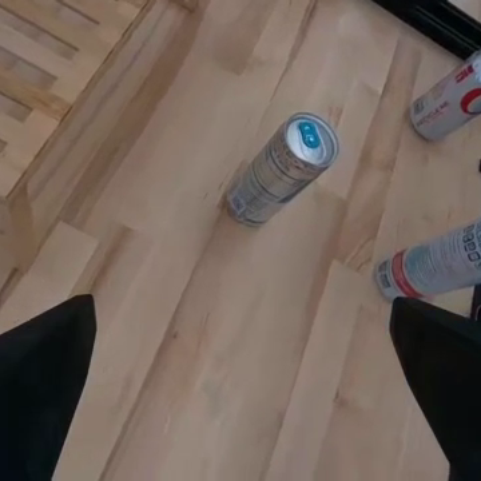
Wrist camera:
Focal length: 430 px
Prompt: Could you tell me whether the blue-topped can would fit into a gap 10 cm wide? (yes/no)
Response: yes

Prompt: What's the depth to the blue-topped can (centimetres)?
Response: 34.7 cm

